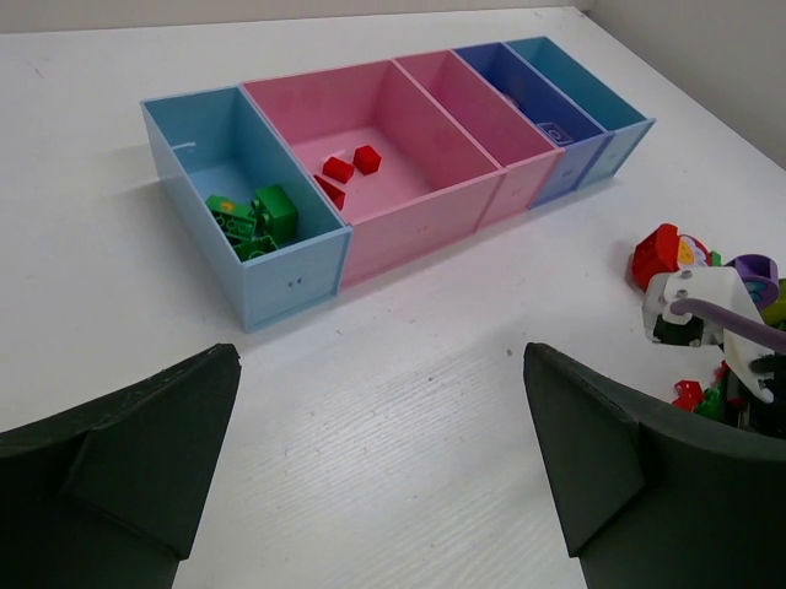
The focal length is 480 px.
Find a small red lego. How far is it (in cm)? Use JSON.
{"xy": [337, 168], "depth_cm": 42.5}
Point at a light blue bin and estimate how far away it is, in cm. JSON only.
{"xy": [214, 147], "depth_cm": 39.2}
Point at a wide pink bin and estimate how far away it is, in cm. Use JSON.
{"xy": [426, 199], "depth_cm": 33.8}
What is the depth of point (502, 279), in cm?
41.3
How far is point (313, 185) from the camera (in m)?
0.33
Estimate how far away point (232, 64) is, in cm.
50.3
